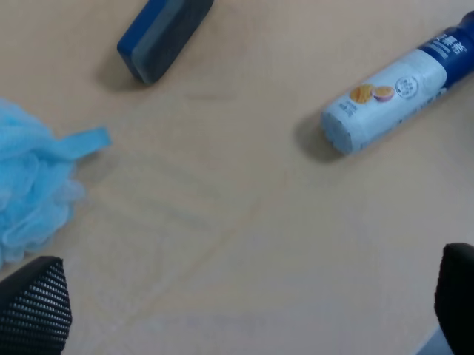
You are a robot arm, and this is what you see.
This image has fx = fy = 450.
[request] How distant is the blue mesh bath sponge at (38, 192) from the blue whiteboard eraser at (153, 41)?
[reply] Between the blue whiteboard eraser at (153, 41) and the blue mesh bath sponge at (38, 192), the distance is 15.1cm.
